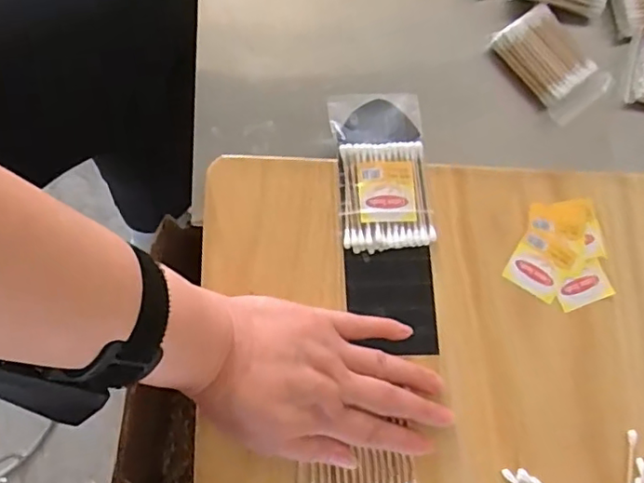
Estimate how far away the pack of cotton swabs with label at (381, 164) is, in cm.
40.7
